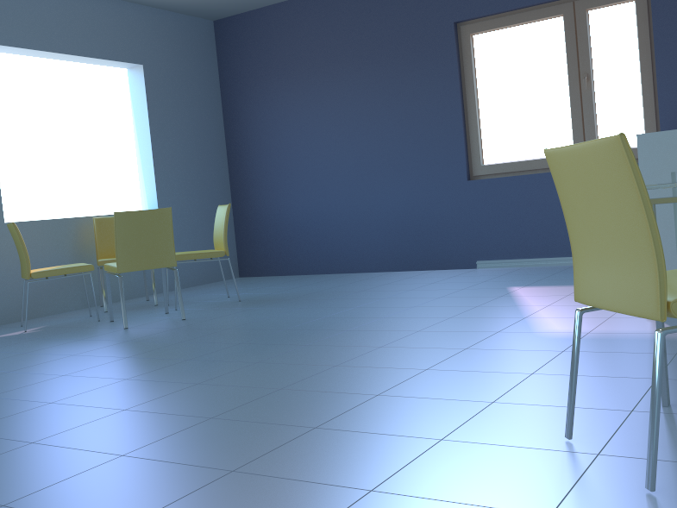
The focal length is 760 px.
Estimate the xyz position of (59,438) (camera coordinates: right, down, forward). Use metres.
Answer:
(-0.83, 0.55, 2.30)

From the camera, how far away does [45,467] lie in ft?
6.66

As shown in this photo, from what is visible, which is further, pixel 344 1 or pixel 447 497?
pixel 344 1

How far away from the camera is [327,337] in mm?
3603

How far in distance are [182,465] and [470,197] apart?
4.55 metres

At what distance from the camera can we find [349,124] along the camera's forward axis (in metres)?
6.67

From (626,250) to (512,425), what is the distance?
0.66 m

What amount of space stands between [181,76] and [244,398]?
5.00 m

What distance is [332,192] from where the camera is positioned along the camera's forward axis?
22.4 feet

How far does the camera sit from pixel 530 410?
2.12m

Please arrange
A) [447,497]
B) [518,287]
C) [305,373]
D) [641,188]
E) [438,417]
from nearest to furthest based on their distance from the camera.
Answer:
[641,188], [447,497], [438,417], [305,373], [518,287]

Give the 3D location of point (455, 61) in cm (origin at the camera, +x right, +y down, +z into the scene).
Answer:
(94, -154, 608)

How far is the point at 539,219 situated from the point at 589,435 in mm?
4150

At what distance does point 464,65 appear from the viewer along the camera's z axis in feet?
20.0

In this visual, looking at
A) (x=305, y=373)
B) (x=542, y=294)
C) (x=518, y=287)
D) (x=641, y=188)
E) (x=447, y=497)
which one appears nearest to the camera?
(x=641, y=188)

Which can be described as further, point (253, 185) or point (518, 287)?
point (253, 185)

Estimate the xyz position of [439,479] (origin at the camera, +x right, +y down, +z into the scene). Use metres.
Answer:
(0.22, 0.49, 1.67)

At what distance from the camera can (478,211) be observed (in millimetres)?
6108

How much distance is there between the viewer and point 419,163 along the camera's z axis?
6.34 metres

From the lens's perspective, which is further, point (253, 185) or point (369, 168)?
point (253, 185)

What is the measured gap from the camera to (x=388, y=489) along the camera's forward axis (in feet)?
5.38

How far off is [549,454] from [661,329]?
44cm

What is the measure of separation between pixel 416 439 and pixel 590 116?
14.0ft
